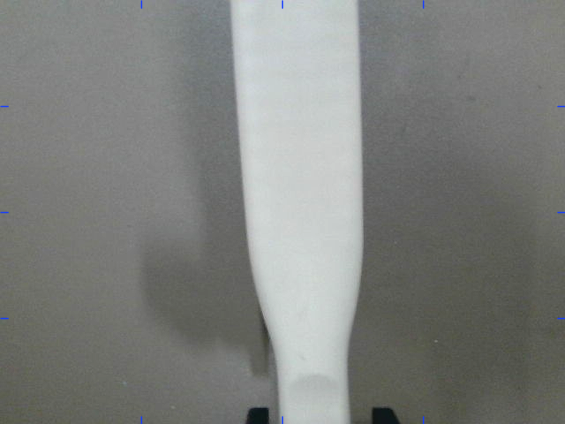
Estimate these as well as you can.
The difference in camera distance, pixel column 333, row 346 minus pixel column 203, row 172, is -6.1 centimeters.
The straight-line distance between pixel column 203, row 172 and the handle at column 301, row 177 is 7.9 centimeters.
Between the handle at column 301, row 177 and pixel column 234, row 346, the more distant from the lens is pixel column 234, row 346.
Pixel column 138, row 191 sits 19.3 centimeters from the camera.
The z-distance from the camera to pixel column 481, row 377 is 18.9 centimeters.
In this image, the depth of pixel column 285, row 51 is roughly 12.3 centimeters.
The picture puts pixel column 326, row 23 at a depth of 12.3 centimeters.
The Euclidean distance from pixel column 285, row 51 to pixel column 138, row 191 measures 10.6 centimeters.
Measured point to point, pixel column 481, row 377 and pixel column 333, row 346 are 10.1 centimeters apart.
